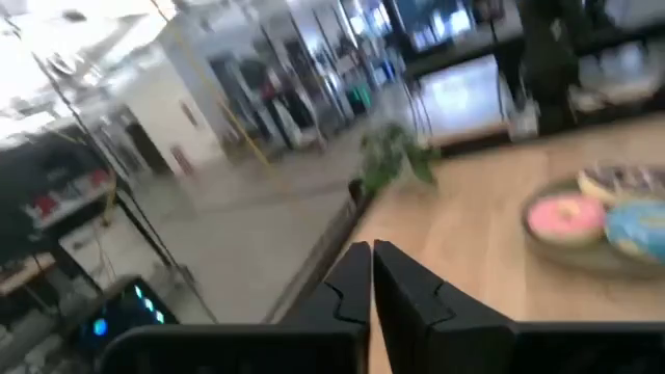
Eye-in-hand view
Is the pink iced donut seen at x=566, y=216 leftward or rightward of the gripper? right
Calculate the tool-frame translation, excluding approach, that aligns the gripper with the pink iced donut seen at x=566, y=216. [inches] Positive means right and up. 10.8, -4.6
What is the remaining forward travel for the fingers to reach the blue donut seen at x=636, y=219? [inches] 9.0
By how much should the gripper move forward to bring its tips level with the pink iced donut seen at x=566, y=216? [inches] 11.0
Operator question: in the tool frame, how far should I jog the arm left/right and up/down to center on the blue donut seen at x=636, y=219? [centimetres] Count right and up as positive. 31.0, -9.5
